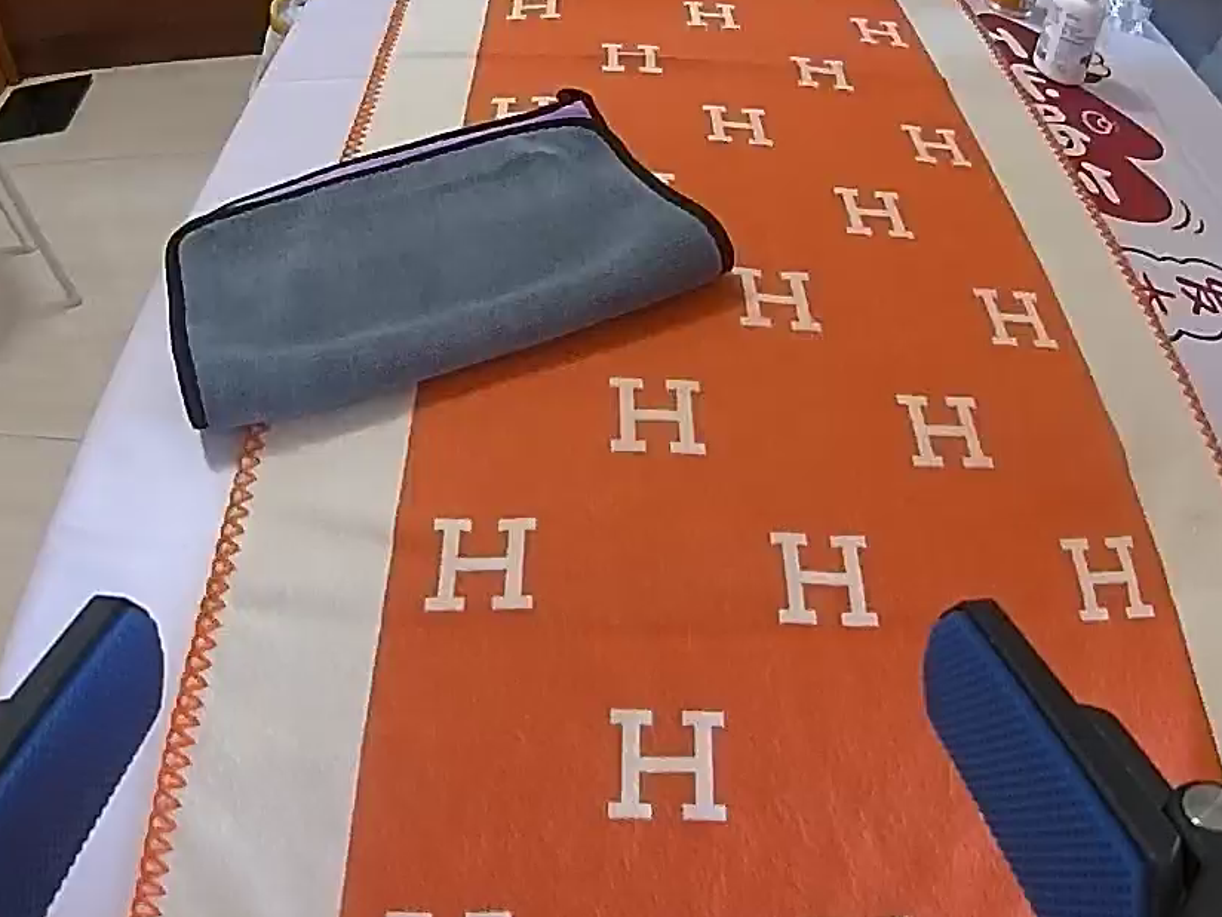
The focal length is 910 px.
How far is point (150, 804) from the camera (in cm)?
30.9
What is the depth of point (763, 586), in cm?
37.7
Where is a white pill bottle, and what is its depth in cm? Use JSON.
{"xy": [1074, 27], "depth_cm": 64.4}
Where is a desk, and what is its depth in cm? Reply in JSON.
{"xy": [125, 517], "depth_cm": 40.5}
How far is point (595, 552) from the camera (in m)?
0.392
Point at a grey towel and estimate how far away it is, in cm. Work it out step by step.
Location: (444, 272)
Edge pixels: (171, 340), (664, 183)
Apparent span = √((664 − 171)² + (340 − 183)²) = 517 px
True span ≈ 29.7 cm
Depth = focal length × true span / apparent span = 910 × 29.7 / 517 = 52.3 cm
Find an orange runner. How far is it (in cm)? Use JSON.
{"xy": [733, 531], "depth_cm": 39.8}
